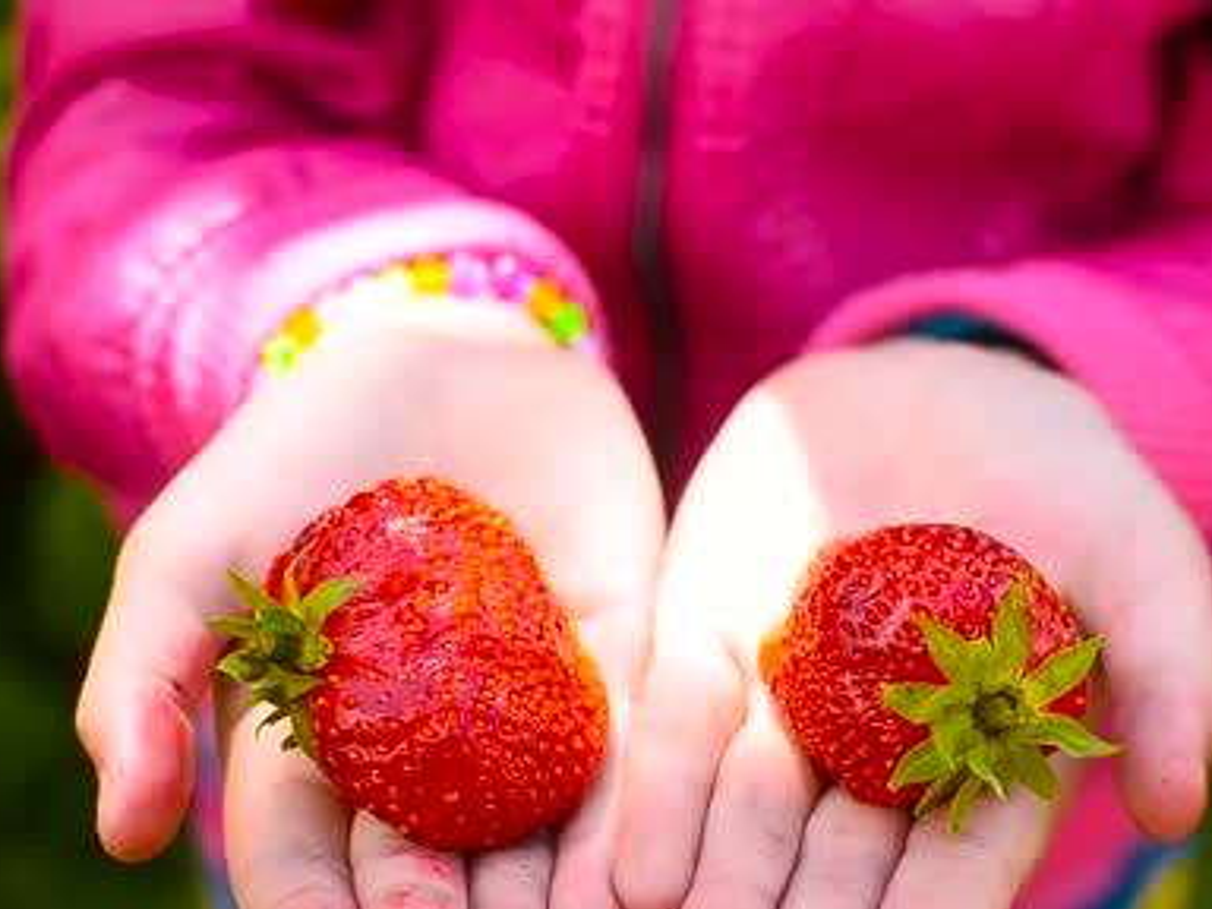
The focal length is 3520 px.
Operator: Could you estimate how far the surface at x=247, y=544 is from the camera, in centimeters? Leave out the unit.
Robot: 54.7
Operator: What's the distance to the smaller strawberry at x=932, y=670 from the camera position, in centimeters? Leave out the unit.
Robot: 53.5
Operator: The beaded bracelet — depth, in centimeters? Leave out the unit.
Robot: 59.6
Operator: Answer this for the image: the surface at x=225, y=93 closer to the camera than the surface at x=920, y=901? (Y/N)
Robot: N
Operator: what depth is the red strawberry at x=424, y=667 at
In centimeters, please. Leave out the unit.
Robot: 52.8
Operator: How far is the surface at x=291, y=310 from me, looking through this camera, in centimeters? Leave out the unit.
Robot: 58.5
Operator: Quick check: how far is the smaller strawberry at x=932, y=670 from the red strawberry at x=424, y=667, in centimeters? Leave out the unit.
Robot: 7.7
